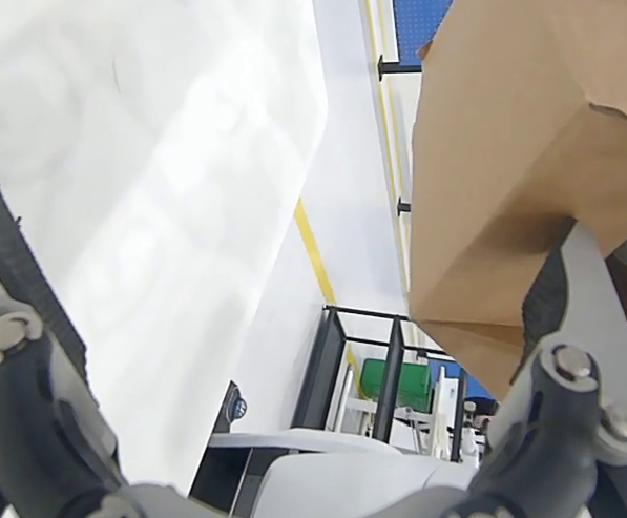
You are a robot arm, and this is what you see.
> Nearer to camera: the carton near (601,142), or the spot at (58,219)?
carton near (601,142)
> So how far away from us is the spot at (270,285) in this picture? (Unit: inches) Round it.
80
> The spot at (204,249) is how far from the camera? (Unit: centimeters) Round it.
40
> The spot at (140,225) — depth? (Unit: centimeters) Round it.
31
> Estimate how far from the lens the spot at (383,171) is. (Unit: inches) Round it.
144
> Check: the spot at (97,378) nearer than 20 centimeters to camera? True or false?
False
